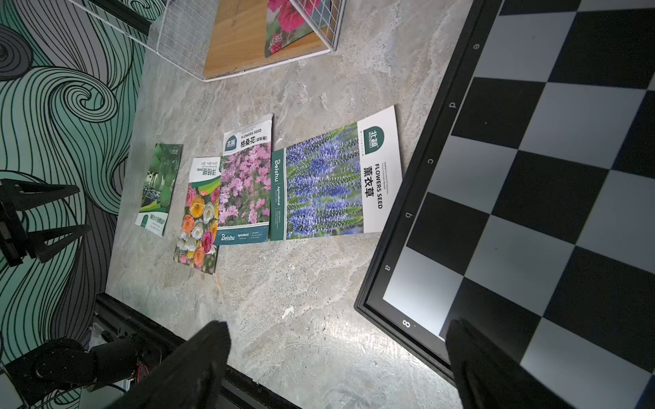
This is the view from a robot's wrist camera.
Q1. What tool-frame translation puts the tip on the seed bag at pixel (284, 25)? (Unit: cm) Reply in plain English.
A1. Move 7.1 cm to the left, 15.0 cm up and 32.2 cm forward.

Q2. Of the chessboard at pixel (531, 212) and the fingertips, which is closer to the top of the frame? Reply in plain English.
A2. The chessboard at pixel (531, 212) is closer to the top edge than the fingertips.

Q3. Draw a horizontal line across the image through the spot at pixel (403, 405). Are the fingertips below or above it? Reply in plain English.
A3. In the image, the fingertips are above the spot at pixel (403, 405).

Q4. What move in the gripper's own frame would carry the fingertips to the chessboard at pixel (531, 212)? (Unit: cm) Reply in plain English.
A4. It's 11.3 cm to the right, 2.4 cm up and 5.4 cm forward.

